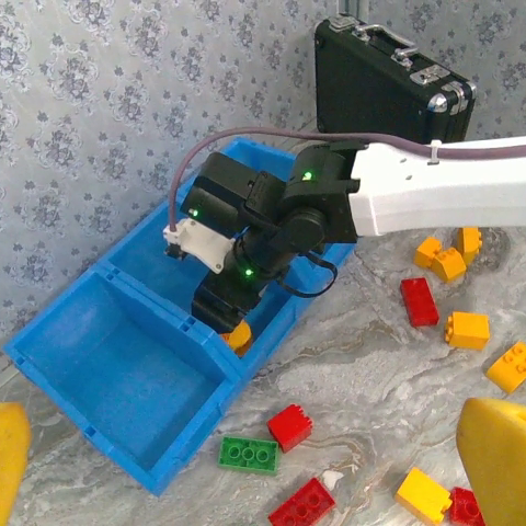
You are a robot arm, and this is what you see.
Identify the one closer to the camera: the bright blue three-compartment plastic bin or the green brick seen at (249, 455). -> the green brick
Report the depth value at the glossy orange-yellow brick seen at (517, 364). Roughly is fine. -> 0.48 m
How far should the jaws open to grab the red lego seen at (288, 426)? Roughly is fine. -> 0.04 m
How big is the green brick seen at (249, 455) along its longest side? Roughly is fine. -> 0.06 m
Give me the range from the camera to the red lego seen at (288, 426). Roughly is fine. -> 0.47 m
